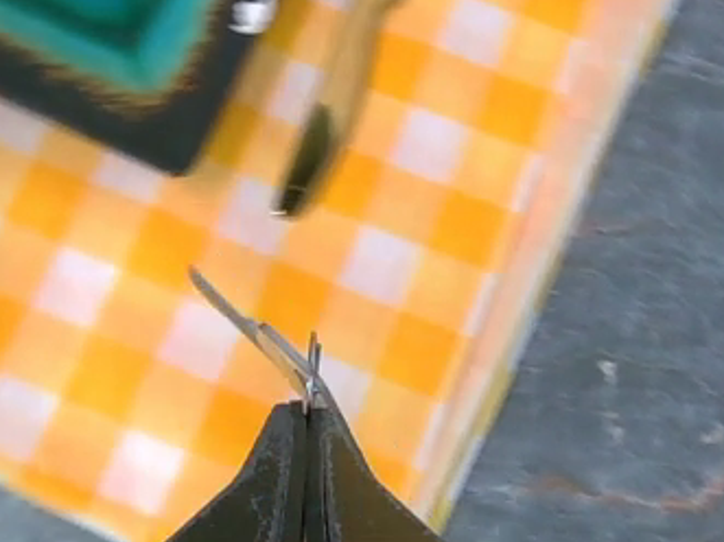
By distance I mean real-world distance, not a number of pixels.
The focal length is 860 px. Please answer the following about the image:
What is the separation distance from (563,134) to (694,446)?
0.130 m

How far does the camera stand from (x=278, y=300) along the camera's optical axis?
31.9cm

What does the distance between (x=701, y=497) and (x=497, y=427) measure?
0.267ft

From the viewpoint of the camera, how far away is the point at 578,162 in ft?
1.122

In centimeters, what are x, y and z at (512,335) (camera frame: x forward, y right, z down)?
(32.6, 5.7, 2.5)

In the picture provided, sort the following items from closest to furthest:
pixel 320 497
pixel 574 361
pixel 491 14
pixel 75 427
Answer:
pixel 320 497
pixel 75 427
pixel 574 361
pixel 491 14

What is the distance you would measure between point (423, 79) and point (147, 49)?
0.107m

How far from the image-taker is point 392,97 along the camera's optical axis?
0.341 meters

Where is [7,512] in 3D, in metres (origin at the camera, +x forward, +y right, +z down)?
(0.297, -0.127, 0.087)

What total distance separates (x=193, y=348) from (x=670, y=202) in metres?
0.196

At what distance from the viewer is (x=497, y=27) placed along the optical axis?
0.351 meters

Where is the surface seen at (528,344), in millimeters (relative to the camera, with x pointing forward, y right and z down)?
(329, 63, 28)

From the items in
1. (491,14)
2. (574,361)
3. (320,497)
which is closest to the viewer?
(320,497)

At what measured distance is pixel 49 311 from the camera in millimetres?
308

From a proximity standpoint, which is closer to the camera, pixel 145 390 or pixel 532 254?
pixel 145 390

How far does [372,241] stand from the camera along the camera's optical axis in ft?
1.075

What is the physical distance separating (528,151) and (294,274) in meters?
0.104

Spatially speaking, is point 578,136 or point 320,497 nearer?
point 320,497

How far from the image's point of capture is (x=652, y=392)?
0.330 meters

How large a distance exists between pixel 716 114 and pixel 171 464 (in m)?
0.257

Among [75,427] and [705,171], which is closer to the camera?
[75,427]

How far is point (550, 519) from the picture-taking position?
316 millimetres

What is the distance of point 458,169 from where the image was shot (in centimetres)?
33.7
